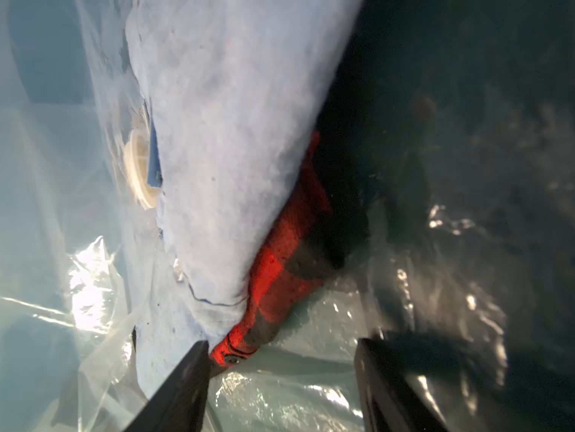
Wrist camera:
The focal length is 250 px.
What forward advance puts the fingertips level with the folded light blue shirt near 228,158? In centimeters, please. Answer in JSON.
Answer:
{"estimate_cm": 1.4}
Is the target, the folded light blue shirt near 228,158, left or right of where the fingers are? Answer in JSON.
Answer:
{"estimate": "left"}
